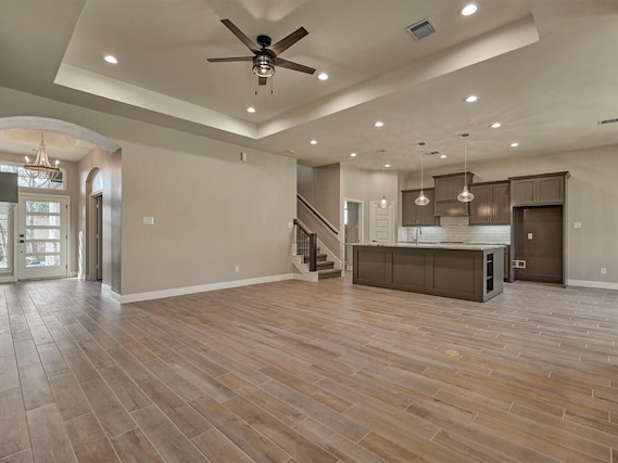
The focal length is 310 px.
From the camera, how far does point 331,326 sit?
154 inches

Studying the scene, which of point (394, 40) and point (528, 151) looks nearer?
point (394, 40)

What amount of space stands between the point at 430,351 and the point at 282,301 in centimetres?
280

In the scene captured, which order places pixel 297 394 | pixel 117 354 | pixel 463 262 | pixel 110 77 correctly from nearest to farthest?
pixel 297 394 → pixel 117 354 → pixel 110 77 → pixel 463 262

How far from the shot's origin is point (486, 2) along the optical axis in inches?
116

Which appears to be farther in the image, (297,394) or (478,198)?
(478,198)

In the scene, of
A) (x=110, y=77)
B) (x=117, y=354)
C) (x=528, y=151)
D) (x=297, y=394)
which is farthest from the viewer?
(x=528, y=151)

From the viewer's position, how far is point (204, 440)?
1.82 meters

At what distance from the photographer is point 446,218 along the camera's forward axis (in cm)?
914

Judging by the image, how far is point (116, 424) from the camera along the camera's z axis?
1.98 m

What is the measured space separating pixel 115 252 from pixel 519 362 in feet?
20.1

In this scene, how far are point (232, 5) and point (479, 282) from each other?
5.27 metres

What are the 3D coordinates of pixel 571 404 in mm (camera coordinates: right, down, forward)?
(1848, 1221, 2152)

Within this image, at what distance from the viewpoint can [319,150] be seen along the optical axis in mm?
7395

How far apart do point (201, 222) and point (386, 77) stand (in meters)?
4.29

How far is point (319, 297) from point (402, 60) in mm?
3961

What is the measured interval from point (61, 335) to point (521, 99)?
676cm

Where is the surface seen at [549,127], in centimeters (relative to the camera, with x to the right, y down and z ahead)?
(437, -190, 558)

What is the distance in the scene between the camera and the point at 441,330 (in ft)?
12.3

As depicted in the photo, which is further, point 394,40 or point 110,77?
point 110,77

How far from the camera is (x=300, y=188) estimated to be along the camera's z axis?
10.2 metres

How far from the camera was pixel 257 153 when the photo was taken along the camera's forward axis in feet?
24.1

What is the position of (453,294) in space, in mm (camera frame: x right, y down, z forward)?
(2591, 1129, 5528)
